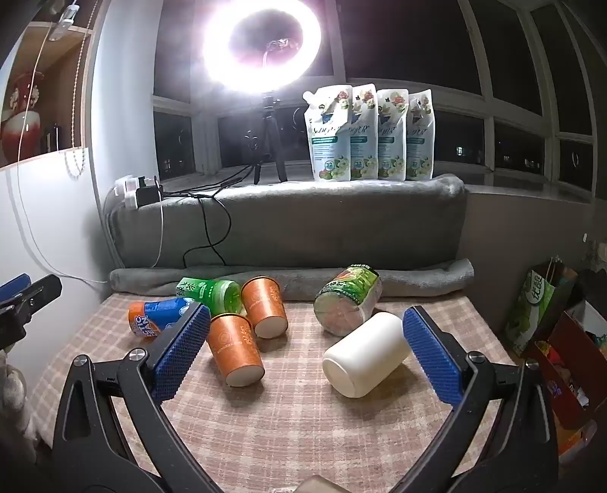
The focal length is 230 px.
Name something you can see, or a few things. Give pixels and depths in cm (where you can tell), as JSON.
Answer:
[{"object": "checked tablecloth", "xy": [304, 425], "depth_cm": 19.5}, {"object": "ring light", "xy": [262, 46]}, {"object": "grey blanket ledge", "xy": [288, 224], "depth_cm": 41.8}, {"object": "glass jar", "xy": [347, 302]}, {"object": "white cup", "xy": [364, 355], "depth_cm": 21.4}]

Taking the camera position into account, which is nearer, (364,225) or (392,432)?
(392,432)

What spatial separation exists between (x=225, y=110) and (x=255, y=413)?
123.0cm

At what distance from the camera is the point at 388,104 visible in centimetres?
44.3

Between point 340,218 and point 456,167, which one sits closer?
point 340,218

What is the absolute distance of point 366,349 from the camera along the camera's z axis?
0.22 metres

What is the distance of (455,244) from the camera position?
0.41 meters

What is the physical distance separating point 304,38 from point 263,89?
15.7 centimetres

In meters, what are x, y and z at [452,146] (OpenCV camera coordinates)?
(0.804, -0.509, 1.011)

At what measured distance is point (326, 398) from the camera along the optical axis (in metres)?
0.23

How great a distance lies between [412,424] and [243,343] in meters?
0.22

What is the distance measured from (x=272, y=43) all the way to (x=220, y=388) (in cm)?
66.4

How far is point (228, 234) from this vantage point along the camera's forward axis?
43.3 centimetres

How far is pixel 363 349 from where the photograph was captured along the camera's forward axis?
0.724ft

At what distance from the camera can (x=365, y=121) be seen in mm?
451

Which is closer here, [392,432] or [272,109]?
[392,432]

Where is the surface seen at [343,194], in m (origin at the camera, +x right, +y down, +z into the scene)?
(0.066, -0.078, 0.394)

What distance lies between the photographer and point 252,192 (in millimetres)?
415
